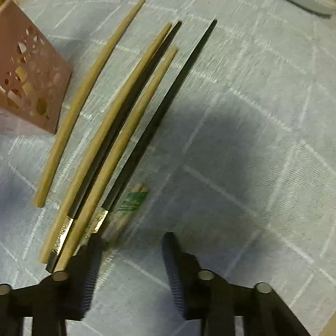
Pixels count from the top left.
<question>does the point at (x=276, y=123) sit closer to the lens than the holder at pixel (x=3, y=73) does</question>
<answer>No</answer>
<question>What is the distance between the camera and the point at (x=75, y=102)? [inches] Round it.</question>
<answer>About 6 inches</answer>
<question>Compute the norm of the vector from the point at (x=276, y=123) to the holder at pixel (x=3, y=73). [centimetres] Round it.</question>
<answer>About 18 centimetres</answer>
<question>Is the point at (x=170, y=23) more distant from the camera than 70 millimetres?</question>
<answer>Yes</answer>
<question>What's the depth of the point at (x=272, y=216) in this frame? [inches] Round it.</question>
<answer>About 5 inches</answer>
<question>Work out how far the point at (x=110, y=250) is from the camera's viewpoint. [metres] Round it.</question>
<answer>About 0.12 metres</answer>
